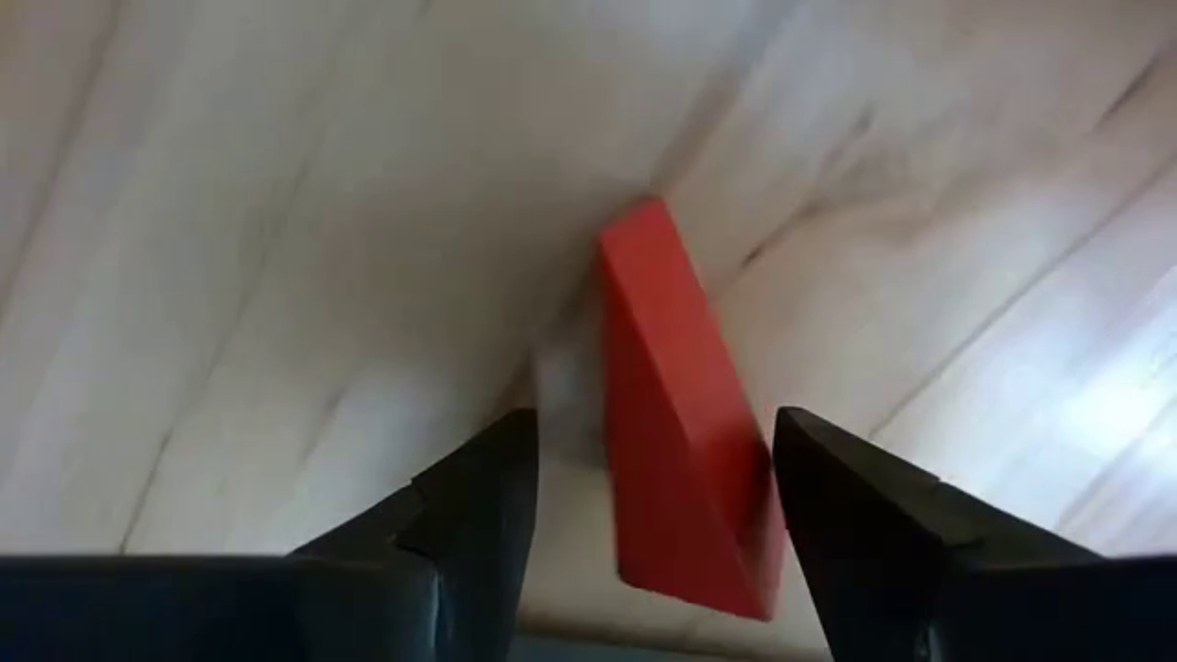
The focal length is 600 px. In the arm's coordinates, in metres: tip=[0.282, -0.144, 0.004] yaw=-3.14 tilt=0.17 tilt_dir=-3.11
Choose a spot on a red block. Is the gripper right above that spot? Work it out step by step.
Red block: pixel (675, 414)
Where the gripper would land: (651, 437)
Error right in the image ≈ 0.001 m
Error up in the image ≈ 0.010 m
Image right, in the arm's axes = (cos(yaw), sin(yaw)) = (cos(-3.14), sin(-3.14)) = (-1.000, -0.002)
Image up, in the arm's axes = (-sin(yaw), cos(yaw)) = (0.002, -1.000)
Move = error right × image right + error up × image up = 0.001 × (-1.000, -0.002) + 0.010 × (0.002, -1.000) = (-0.001, -0.010) m
Goal = tip + move = (0.282, -0.144) + (-0.001, -0.010) = (0.281, -0.154) m
Length of the move = √((-0.001)² + (-0.010)²) = 0.010 m
Lined up (within 0.02 m)? 0.010 < 0.02, so yes
